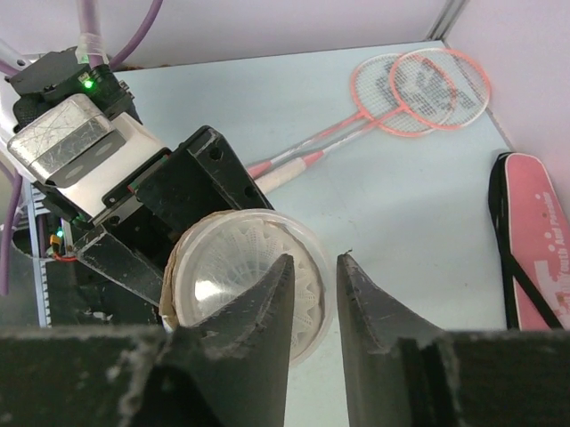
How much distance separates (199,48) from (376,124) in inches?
14.18

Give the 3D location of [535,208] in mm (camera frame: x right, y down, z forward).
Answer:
(457, -9, 660)

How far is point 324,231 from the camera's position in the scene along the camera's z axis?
605mm

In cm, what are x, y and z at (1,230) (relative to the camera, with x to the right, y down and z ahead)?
(-37.1, 2.3, 53.0)

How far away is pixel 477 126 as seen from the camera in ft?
2.47

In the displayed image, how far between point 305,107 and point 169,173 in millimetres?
513

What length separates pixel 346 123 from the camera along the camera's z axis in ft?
2.29

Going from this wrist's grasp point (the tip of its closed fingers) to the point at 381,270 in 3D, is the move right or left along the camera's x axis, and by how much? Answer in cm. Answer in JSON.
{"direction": "right", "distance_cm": 14.2}

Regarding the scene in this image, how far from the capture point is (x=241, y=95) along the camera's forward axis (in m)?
0.69

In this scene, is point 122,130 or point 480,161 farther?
point 480,161

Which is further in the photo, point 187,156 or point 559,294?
point 559,294

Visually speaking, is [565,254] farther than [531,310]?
Yes

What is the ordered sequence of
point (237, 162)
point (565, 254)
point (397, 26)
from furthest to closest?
point (397, 26), point (565, 254), point (237, 162)

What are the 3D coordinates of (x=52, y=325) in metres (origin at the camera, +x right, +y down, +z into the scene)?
(-0.284, 0.137, 0.490)

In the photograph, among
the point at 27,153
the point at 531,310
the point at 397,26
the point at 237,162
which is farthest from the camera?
the point at 397,26

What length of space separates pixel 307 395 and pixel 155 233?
1.166ft

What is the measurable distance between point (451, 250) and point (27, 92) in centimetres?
59.6

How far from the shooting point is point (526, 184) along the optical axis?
2.233 feet

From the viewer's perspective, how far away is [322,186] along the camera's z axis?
639mm

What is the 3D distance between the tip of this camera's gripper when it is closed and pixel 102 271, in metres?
0.13

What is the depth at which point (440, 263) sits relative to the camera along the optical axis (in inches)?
24.05

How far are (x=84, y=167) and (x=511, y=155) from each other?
74.3cm

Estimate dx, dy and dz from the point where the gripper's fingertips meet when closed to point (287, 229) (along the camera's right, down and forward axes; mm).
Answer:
(-10, -11, 22)

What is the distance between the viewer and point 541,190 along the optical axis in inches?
26.70

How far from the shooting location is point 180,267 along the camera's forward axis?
0.16 metres

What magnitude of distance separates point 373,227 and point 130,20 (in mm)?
526

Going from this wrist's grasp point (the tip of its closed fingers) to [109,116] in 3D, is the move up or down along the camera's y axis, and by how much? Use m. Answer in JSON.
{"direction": "up", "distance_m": 0.067}
